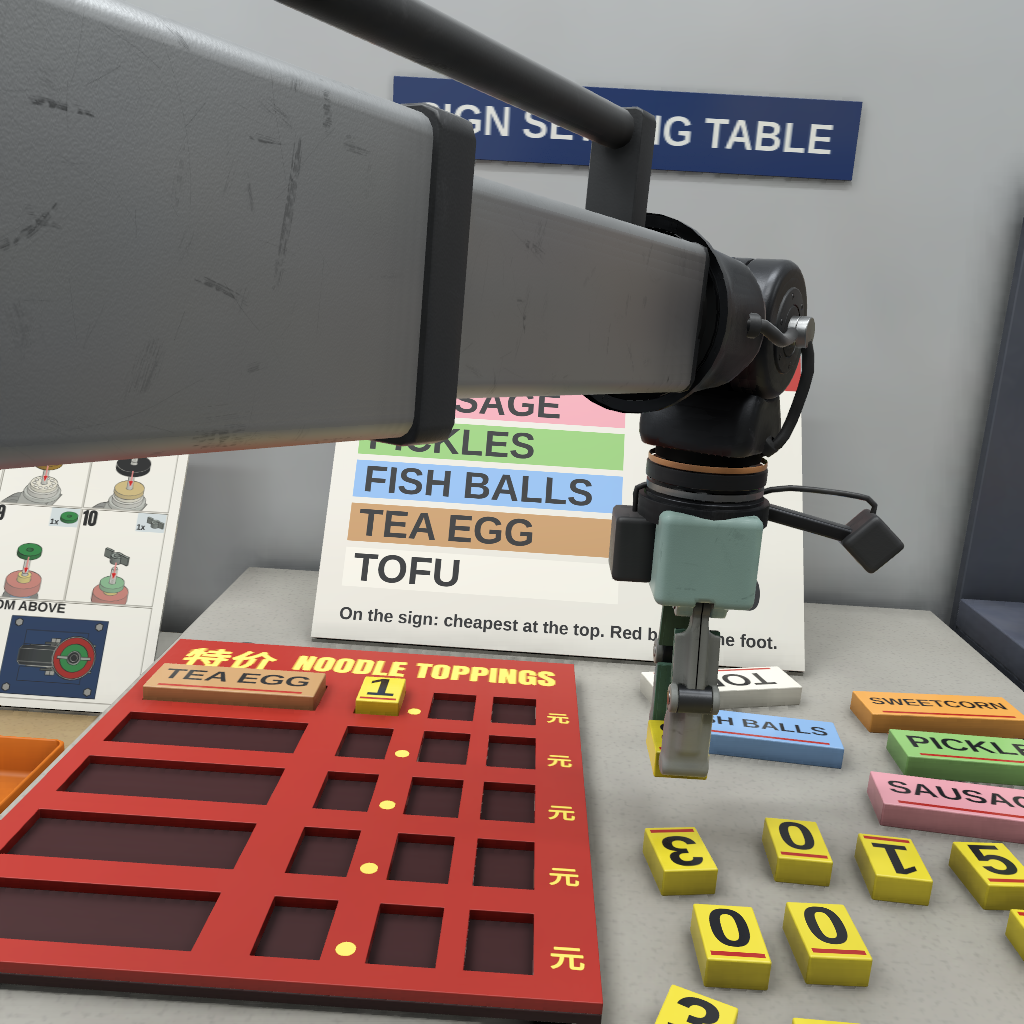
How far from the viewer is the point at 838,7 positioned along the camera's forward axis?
0.86m

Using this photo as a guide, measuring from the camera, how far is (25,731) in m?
0.79

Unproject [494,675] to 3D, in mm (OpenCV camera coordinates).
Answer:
(-14, 126, 728)

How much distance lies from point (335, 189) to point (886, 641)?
0.82 meters

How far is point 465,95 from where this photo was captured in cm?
88.8

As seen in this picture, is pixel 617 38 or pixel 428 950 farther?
pixel 617 38

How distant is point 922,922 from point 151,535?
2.257 ft

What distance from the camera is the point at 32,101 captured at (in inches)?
5.48

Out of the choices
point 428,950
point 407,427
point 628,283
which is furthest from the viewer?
point 428,950

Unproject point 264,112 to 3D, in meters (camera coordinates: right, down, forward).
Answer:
(-0.046, -0.074, 0.175)

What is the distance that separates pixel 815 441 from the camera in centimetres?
96.1

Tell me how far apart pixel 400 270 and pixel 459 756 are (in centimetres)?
45.6

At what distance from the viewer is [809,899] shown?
50.5 centimetres

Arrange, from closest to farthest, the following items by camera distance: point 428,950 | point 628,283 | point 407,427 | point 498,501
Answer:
point 407,427
point 628,283
point 428,950
point 498,501

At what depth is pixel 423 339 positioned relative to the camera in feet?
0.73

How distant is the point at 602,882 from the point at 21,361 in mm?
445

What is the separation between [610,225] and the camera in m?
0.31

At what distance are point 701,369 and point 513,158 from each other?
58.5 cm

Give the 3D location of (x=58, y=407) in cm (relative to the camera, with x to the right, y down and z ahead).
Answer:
(-7.3, -1.7, 15.1)

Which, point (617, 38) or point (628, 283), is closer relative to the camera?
point (628, 283)

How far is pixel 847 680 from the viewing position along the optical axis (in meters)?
0.79

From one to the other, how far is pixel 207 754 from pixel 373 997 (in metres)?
0.23
